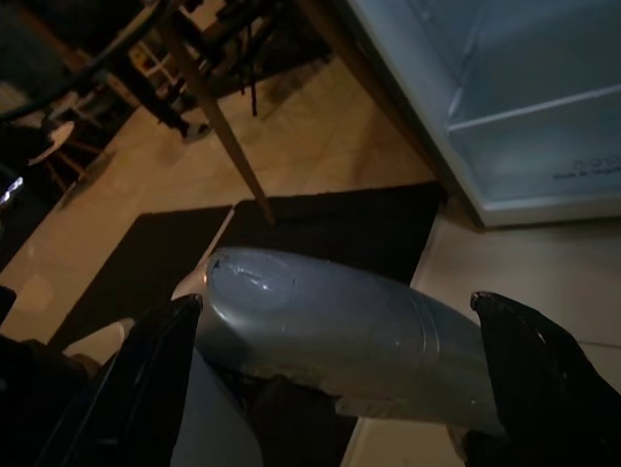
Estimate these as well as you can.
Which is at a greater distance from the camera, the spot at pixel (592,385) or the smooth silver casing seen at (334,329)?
smooth silver casing seen at (334,329)
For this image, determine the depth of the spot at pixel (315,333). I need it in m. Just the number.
0.285
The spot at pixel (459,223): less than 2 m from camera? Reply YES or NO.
YES
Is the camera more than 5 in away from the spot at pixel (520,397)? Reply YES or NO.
NO
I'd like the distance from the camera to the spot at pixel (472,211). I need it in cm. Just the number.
94.6
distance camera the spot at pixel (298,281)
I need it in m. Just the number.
0.305
